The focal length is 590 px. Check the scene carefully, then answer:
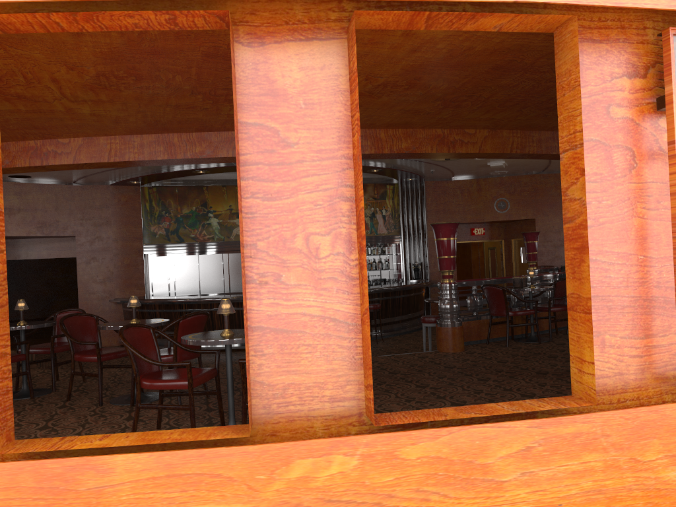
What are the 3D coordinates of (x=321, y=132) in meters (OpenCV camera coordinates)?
(-0.06, -0.48, 2.16)

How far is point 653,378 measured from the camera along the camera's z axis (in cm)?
239

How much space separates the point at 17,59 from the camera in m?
2.84

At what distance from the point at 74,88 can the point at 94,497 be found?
2.39 metres

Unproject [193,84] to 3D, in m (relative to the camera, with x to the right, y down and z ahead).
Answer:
(-0.83, -1.02, 3.37)

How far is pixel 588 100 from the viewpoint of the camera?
235 centimetres

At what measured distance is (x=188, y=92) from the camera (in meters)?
3.52

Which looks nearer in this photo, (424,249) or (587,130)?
(587,130)

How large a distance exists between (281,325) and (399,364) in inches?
184

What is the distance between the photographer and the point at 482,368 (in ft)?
20.2

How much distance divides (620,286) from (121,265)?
12.2 metres

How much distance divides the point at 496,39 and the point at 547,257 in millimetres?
12574

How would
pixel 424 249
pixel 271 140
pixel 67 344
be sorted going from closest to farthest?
pixel 271 140, pixel 67 344, pixel 424 249

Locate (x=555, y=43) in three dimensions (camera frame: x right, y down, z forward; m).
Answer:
(0.86, -0.86, 2.31)

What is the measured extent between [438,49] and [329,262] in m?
1.47

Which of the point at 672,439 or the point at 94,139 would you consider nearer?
the point at 672,439

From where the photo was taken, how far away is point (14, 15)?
193 cm

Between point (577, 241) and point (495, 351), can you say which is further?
point (495, 351)

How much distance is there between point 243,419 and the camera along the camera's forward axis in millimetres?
3879

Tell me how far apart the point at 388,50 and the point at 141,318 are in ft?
34.2

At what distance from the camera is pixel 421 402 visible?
483 cm

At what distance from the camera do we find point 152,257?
13589 millimetres

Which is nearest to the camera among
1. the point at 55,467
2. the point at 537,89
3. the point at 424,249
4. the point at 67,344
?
the point at 55,467
